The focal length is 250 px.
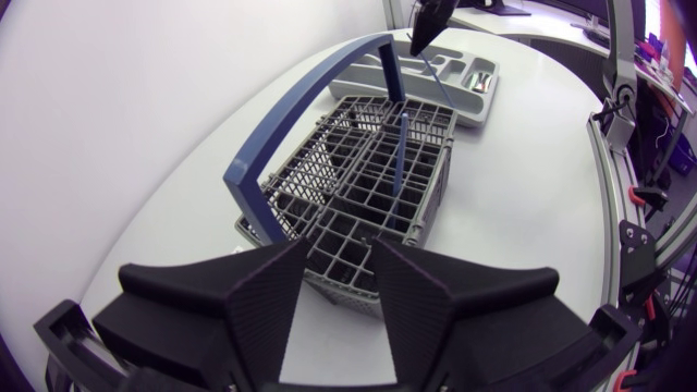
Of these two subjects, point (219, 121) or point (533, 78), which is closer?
point (533, 78)

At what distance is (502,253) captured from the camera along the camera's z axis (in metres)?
0.24

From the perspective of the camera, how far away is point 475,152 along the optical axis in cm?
35.0

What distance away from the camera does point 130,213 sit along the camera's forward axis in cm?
46.7

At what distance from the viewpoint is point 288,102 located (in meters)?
0.13

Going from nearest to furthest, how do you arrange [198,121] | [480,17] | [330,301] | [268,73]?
[330,301], [198,121], [268,73], [480,17]

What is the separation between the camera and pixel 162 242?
1.265 ft

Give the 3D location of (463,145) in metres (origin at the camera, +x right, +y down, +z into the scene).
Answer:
(0.205, -0.053, 0.366)

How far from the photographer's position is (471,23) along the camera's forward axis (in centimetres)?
81.5

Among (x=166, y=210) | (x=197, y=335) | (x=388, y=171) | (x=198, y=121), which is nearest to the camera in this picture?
(x=197, y=335)

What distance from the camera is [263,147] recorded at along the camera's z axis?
0.12m

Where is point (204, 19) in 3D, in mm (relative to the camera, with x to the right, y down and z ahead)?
(-357, -423, 487)

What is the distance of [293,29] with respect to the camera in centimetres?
75.2

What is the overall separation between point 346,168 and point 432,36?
0.28 meters

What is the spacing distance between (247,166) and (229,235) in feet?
0.97

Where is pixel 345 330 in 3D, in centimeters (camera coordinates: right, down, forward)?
(0.8, 16.6, 23.2)

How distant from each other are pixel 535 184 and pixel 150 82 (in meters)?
0.80

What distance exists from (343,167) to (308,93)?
3.93 inches

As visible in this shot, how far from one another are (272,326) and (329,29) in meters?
1.06

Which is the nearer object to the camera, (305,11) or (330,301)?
(330,301)

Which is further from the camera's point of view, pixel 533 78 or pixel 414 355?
pixel 533 78

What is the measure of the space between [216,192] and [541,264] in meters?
0.54

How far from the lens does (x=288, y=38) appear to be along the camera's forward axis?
74.8 centimetres
